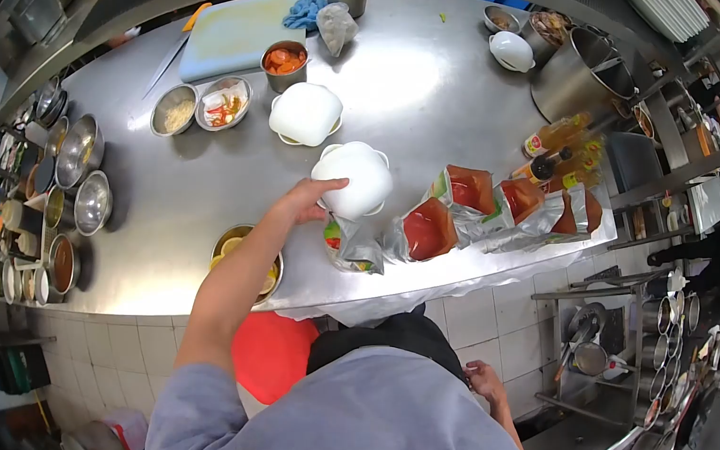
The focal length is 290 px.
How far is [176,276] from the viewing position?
0.571 metres

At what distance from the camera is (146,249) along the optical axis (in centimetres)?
57.5

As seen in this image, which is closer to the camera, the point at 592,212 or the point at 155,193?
the point at 592,212

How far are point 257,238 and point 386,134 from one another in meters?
0.413

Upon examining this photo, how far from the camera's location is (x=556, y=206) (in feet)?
1.491

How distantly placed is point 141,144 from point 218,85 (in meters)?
0.294

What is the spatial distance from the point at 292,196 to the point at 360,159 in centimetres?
17.5

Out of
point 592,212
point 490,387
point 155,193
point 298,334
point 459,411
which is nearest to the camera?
point 459,411

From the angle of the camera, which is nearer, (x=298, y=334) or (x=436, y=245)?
(x=436, y=245)

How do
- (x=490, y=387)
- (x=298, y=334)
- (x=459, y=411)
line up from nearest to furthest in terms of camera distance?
(x=459, y=411)
(x=490, y=387)
(x=298, y=334)

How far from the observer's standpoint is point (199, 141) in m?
0.639

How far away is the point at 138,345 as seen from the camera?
3.965ft

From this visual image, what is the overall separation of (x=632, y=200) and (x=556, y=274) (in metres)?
0.938

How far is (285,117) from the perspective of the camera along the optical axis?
23.70 inches

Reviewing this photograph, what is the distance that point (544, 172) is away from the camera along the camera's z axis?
0.562 m

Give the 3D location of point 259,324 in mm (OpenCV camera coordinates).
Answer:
(-347, 334, 909)

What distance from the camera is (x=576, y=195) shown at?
1.553 feet

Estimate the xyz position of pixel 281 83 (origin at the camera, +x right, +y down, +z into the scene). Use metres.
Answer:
(-0.203, -0.350, 0.650)

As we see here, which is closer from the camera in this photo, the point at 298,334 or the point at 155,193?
the point at 155,193

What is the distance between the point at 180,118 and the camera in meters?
0.642

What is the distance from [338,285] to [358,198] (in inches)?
7.38

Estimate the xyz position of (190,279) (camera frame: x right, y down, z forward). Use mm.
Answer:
(-385, 124, 569)

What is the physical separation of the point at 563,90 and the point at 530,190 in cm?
46.6
